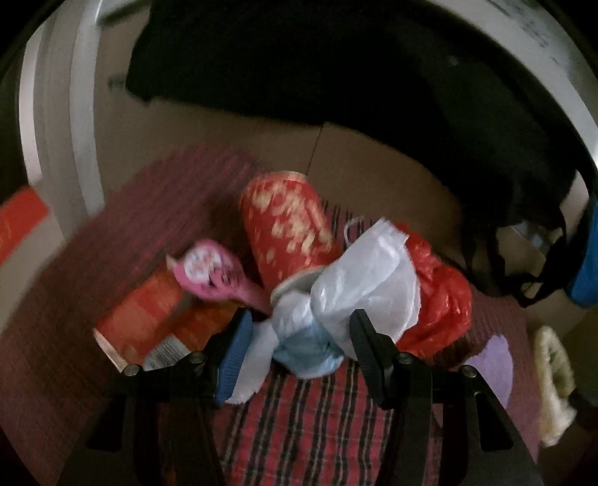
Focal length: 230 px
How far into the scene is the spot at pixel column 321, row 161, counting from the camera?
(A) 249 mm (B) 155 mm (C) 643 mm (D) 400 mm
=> A
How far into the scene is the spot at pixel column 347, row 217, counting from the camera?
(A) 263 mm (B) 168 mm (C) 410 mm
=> A
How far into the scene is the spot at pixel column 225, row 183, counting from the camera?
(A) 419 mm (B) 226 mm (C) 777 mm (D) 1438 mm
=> B
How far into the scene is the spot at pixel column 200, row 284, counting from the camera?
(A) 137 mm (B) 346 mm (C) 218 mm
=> A
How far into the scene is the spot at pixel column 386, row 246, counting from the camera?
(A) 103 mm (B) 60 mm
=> A
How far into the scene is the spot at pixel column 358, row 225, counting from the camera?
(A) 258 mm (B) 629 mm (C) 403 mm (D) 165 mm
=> A
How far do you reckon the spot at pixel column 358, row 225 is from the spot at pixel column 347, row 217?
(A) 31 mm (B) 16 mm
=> B
